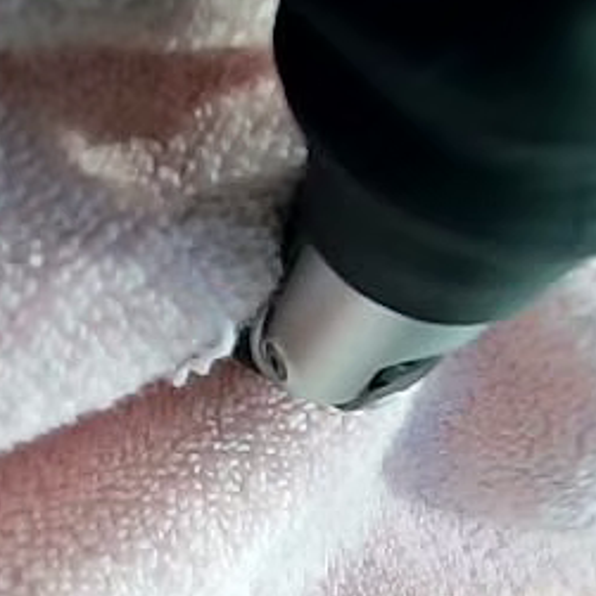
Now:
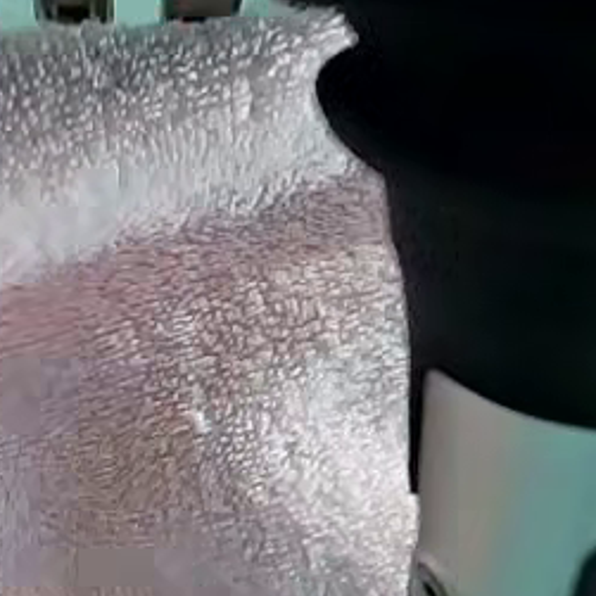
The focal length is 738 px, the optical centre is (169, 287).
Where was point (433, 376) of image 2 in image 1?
on the gripper
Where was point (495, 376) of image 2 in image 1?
on the gripper
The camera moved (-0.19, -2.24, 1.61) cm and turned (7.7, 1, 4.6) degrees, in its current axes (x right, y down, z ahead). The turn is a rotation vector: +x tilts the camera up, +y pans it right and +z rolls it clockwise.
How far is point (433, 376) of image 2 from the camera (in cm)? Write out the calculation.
Same point in image 1: it moves with the camera, so can't triangulate
Depth by eye ≈ 7.8 cm
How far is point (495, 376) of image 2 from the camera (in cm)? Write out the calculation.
Same point in image 1: it moves with the camera, so can't triangulate
Depth by eye ≈ 7.0 cm
